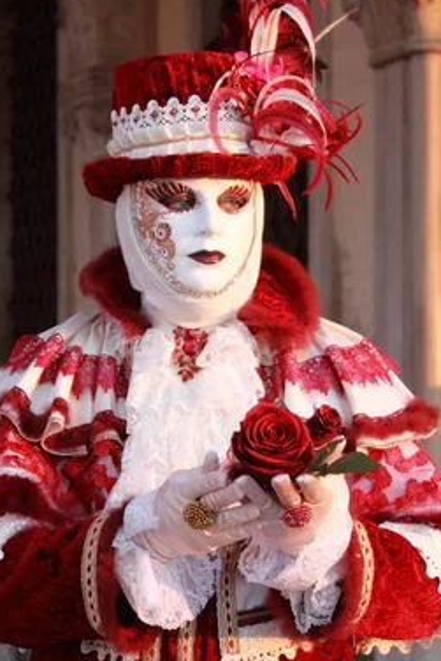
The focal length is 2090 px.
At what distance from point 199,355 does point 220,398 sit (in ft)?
0.25

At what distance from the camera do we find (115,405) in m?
3.00

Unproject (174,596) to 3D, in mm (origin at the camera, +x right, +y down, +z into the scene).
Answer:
(-60, 350, 2745)

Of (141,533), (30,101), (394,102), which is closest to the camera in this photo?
(141,533)

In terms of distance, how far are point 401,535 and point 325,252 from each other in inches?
142

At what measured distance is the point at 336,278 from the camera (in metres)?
6.39

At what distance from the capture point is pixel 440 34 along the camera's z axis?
5581mm

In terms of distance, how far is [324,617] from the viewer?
2.77 m

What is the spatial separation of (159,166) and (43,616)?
0.64m

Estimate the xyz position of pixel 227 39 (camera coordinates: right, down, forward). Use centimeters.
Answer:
(1, -42, 305)

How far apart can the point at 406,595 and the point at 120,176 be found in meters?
0.71

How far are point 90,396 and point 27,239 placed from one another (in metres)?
7.69

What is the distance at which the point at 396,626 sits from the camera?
2.83 m

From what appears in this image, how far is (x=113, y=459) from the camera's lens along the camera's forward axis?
294 cm

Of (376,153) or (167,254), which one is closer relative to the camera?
(167,254)

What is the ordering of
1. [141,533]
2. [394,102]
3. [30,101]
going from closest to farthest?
[141,533] < [394,102] < [30,101]

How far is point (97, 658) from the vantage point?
288 cm

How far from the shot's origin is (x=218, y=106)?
9.60 ft

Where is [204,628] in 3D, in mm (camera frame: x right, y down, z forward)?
(-22, 407, 2852)

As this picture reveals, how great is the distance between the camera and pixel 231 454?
2.61 metres

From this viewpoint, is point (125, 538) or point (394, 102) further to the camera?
point (394, 102)

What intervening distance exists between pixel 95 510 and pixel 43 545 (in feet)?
0.48

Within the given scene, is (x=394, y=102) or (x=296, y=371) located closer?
(x=296, y=371)
